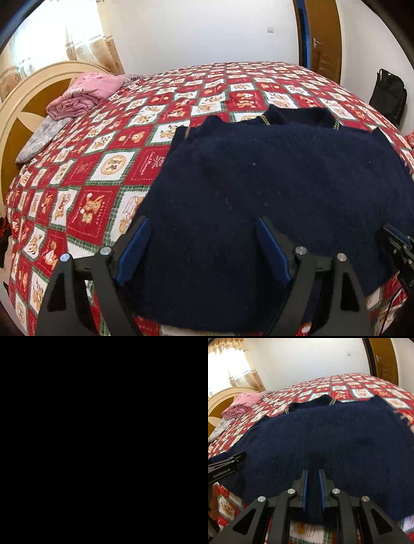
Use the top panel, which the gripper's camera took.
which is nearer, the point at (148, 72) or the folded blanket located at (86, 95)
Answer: The folded blanket located at (86, 95).
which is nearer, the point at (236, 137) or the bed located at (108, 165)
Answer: The point at (236, 137).
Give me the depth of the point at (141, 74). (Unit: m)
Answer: 1.578 meters.
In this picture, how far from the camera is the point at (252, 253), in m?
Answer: 0.098 meters.
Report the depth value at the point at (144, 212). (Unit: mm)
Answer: 129 millimeters.
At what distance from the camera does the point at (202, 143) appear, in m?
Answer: 0.182 meters.
